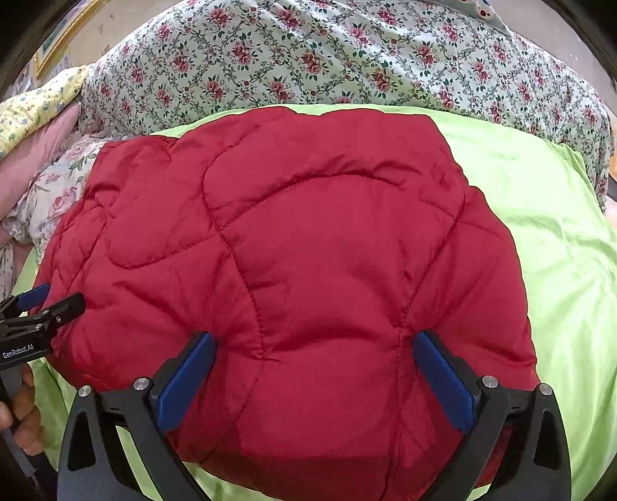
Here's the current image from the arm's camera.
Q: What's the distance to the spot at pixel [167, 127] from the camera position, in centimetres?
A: approximately 45.4 cm
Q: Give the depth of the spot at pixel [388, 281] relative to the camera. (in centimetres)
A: approximately 10.1 cm
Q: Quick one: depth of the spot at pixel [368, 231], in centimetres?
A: approximately 10.8 cm
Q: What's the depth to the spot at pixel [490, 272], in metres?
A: approximately 0.096 m
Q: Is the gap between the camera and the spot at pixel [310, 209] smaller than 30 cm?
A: yes
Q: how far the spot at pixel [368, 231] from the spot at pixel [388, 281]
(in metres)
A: approximately 0.025 m
